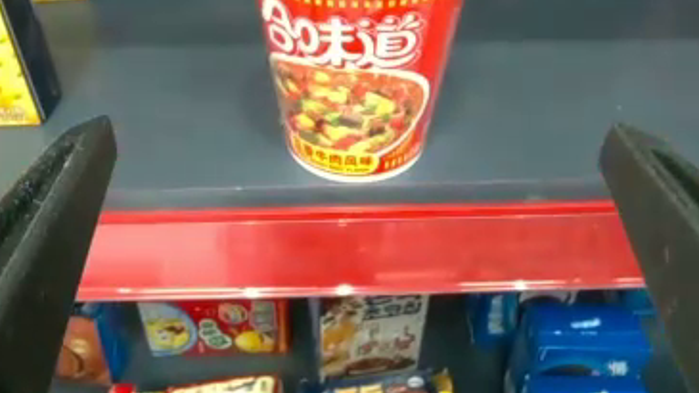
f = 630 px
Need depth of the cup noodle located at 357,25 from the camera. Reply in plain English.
The cup noodle located at 357,25 appears at a camera distance of 20.2 cm.
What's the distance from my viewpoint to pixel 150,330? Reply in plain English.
From the lens, pixel 150,330 is about 59.1 cm away.
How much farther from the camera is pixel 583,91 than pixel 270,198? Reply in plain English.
Seen from the camera, pixel 583,91 lies further off than pixel 270,198 by about 5.9 cm.
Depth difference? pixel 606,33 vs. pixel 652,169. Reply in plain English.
Subtracting the depth of pixel 652,169 from that of pixel 606,33 gives 24.1 cm.
